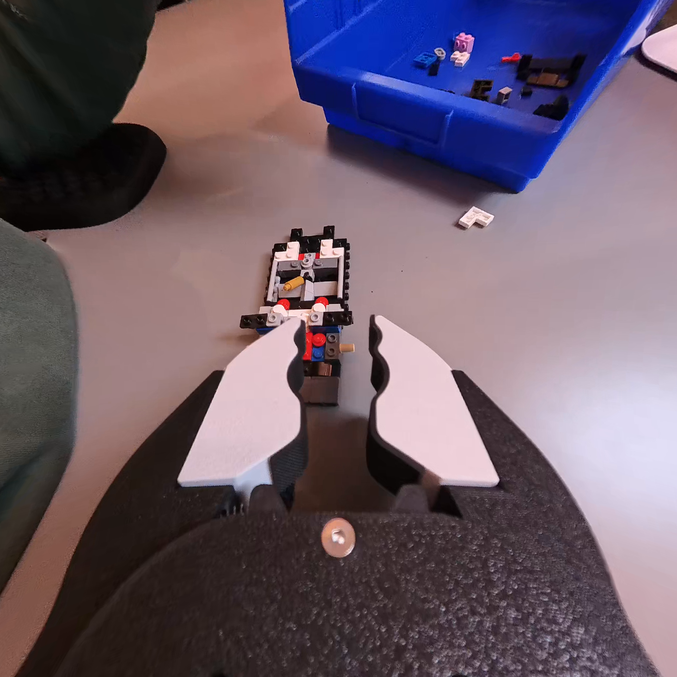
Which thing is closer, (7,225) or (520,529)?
(520,529)

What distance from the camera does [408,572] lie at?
0.045m

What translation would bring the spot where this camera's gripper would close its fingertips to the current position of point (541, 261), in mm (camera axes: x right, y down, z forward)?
(128, -40, 34)

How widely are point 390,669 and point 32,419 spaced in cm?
21.6

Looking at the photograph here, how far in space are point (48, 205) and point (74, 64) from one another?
0.111 metres

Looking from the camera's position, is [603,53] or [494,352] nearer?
[494,352]

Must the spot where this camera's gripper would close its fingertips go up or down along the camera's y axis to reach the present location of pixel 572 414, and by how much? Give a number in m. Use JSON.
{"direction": "down", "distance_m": 0.046}

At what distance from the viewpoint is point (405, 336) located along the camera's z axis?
0.111m

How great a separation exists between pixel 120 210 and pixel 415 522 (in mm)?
324

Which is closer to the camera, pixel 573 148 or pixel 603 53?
pixel 573 148

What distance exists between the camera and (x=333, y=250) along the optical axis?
0.190m

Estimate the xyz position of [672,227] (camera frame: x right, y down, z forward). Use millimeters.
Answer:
(206, -69, 175)

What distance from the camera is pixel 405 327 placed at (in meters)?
0.173

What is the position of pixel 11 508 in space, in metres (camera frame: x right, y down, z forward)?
(-0.170, 0.089, 0.148)

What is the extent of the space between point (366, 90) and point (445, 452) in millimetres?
238

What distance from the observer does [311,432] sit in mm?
155

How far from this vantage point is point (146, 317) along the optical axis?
204 mm

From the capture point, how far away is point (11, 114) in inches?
8.52

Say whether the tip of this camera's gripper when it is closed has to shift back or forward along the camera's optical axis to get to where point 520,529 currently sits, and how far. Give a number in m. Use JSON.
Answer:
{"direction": "back", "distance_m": 0.090}

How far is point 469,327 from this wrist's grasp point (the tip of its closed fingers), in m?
0.081

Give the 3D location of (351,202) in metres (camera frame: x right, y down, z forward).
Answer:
(0.010, -0.107, 0.222)

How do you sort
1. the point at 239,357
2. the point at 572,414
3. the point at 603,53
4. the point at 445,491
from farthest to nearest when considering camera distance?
the point at 603,53 > the point at 572,414 > the point at 239,357 > the point at 445,491

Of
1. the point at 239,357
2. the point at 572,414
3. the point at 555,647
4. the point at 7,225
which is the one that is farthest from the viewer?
the point at 7,225

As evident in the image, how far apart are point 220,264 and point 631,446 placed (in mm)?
263

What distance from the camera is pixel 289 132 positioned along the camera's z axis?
0.272 meters

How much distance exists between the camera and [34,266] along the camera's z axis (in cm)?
19.8

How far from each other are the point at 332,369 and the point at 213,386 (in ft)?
0.264
